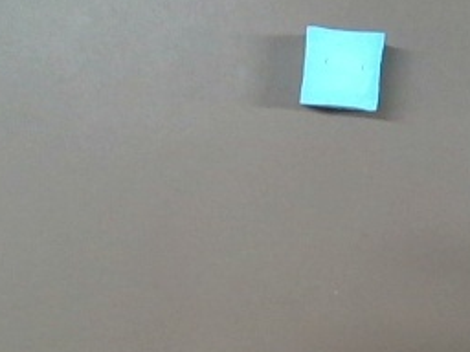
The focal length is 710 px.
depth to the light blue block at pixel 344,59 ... 0.551 m
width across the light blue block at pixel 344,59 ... 0.060 m
